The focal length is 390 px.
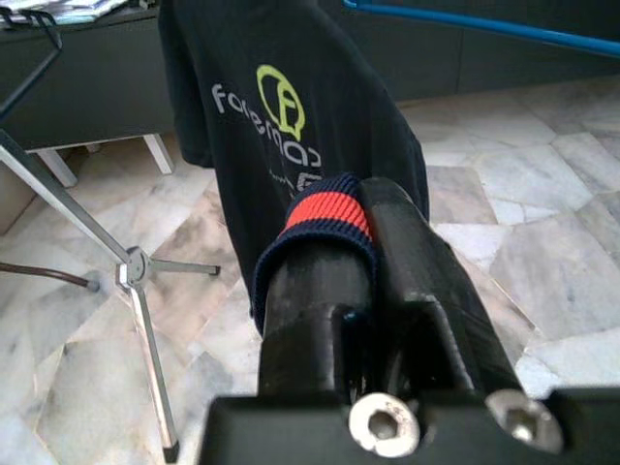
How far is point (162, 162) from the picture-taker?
138.3cm

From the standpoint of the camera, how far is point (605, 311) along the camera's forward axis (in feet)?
2.876

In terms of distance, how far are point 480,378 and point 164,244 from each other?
47.63 inches

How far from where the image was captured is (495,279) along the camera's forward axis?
96.1 cm

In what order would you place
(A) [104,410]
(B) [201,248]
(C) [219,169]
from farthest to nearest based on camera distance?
(B) [201,248]
(A) [104,410]
(C) [219,169]

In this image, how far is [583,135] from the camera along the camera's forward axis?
1356 mm

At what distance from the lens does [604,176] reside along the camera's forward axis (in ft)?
3.917

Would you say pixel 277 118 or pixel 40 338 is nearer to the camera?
pixel 277 118

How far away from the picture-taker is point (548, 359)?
81.2 cm

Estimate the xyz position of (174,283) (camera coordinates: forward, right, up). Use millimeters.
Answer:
(1068, -370, -144)

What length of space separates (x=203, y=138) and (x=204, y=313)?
0.571 metres

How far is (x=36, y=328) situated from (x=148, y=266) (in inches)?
19.71

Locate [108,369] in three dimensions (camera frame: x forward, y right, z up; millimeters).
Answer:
(910, -470, -324)

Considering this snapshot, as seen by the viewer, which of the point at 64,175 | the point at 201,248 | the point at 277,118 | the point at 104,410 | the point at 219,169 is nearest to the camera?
the point at 277,118

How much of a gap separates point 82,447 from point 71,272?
1.742 feet

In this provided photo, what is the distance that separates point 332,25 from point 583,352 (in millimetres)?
887

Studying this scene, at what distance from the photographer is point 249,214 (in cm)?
58.3

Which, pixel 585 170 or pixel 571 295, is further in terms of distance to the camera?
pixel 585 170

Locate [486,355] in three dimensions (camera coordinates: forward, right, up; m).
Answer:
(0.076, 0.034, -0.024)

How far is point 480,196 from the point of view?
1.183 m

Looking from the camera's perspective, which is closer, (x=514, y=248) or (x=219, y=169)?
(x=219, y=169)

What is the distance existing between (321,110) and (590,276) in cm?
95.5

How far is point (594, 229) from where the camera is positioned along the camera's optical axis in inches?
41.24
